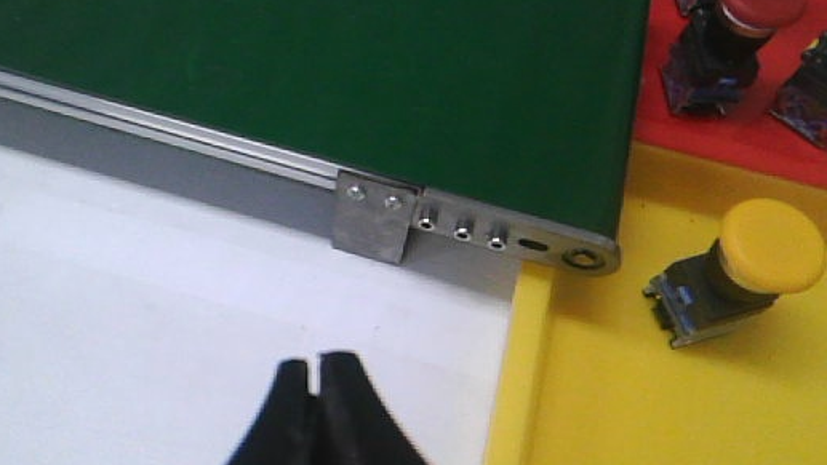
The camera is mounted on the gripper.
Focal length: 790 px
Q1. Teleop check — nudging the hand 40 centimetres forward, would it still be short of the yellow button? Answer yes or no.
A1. no

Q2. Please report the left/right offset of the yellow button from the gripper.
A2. right by 16.5 centimetres

